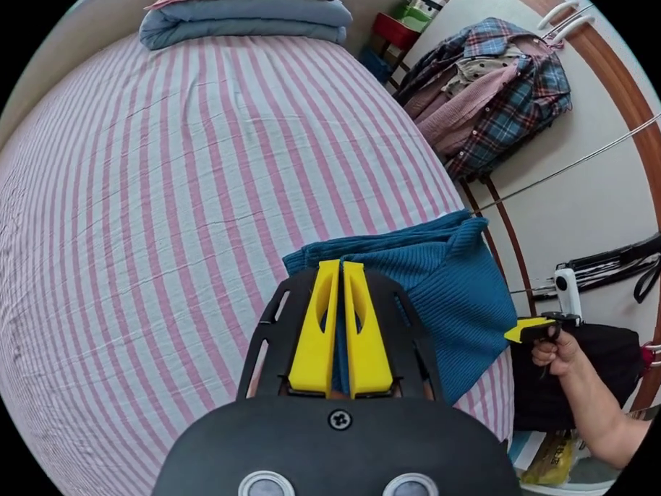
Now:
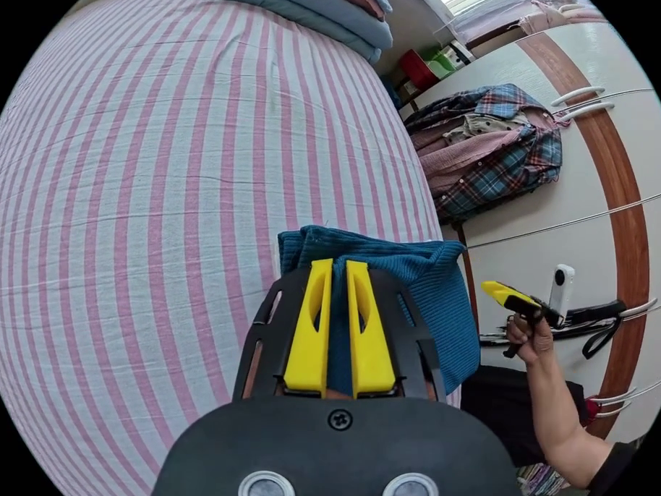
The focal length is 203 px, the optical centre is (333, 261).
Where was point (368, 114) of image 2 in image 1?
[348, 102]
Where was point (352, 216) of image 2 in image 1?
[354, 213]
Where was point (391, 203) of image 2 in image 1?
[394, 185]
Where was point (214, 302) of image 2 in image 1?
[246, 323]
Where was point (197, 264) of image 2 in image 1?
[225, 297]
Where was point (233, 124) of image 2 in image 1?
[220, 166]
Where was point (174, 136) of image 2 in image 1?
[175, 198]
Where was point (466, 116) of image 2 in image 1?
[457, 63]
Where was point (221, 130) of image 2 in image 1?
[212, 177]
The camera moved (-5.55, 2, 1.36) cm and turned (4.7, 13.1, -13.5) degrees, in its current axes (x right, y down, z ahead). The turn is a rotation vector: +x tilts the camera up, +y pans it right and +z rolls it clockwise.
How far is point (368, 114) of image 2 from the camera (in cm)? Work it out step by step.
In image 1: (348, 102)
Lens distortion: too large to triangulate
Estimated depth ≈ 38.5 cm
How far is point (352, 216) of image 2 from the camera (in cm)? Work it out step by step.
In image 1: (354, 213)
Lens distortion: small
With the camera's turn undone = (354, 213) rotated by (-4.7, -13.1, 13.5) degrees = (316, 231)
Shift in x = 316 − 352 = -36 px
Pixels from centre = 316 − 333 = -17 px
Depth = (focal length × move right − pixels from centre × move ahead) / shift = (203 × (-5.55) − (-17) × 1.36) / (-36) = (-1126.65 − (-23.12)) / (-36) = -1103.53 / (-36) = 30.7 cm
